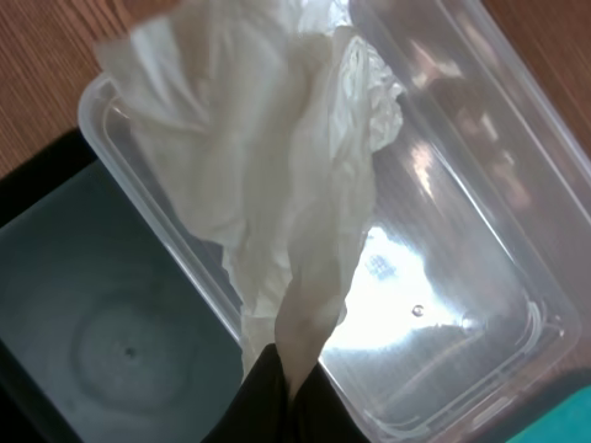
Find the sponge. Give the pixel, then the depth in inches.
No sponge in view, so I can't say.
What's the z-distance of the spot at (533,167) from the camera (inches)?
I'd say 12 inches.
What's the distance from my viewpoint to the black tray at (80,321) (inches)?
About 11 inches from the camera.
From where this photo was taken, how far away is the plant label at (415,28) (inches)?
I can't see the plant label here.
